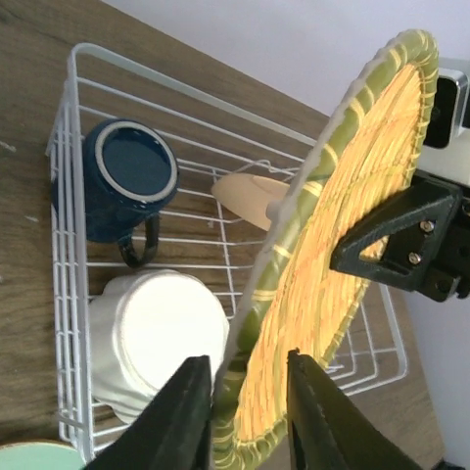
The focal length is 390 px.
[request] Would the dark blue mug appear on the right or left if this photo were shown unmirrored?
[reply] left
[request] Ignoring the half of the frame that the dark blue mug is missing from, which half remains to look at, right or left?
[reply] left
